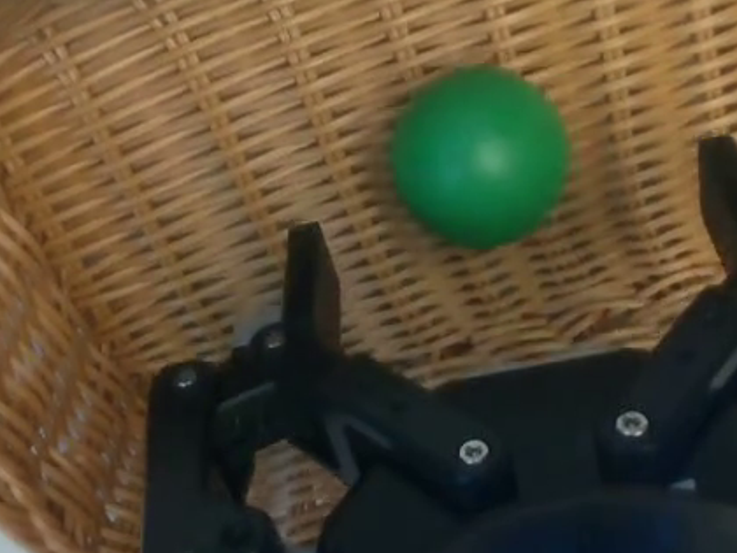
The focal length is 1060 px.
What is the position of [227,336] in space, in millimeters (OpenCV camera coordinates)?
(-41, 17, 308)

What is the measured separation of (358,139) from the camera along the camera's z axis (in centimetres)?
28.4

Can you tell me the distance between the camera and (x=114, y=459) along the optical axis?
1.000 feet

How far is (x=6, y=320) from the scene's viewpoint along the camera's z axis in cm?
27.5

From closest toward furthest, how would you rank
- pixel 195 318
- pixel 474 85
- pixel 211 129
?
1. pixel 474 85
2. pixel 211 129
3. pixel 195 318

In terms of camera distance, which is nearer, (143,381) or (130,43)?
(130,43)

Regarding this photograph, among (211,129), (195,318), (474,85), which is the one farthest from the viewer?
(195,318)

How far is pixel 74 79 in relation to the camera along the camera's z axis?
27.3 centimetres

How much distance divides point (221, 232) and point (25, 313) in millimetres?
56

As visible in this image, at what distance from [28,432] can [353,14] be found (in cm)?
13.4

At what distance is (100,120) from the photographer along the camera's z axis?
0.912 ft

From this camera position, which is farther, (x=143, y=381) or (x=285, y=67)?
(x=143, y=381)

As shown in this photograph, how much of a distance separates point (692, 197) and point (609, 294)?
35mm

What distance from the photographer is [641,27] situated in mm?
275

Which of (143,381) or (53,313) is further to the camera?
(143,381)

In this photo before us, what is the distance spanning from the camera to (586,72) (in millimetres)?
279

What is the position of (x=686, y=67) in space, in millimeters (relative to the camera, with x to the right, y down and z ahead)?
(82, -54, 280)

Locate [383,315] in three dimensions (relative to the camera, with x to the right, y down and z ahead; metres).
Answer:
(0.004, 0.011, 0.308)

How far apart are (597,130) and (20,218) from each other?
6.08 inches

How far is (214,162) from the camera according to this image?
0.284m

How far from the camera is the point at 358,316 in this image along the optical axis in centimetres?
30.7

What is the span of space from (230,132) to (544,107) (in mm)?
81

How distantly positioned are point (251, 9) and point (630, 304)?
0.135 m
